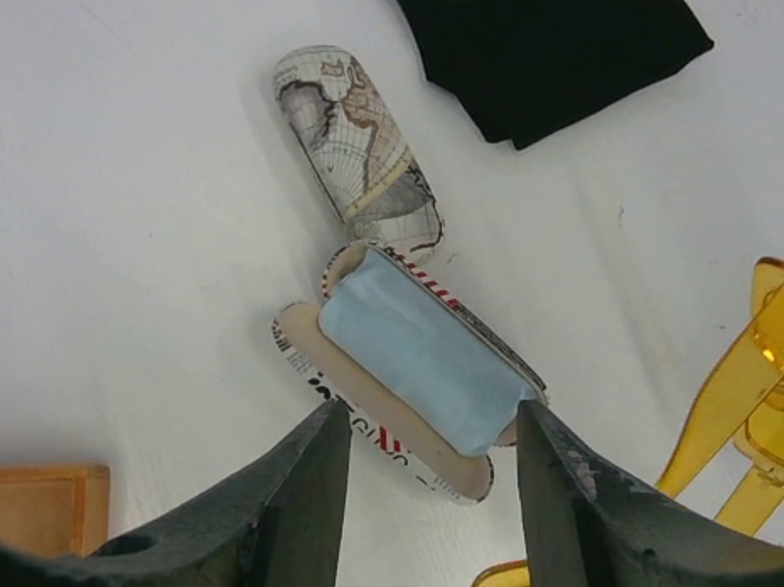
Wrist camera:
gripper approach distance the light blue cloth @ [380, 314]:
7.1 inches.
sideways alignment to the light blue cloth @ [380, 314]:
Left: 1.3 inches.
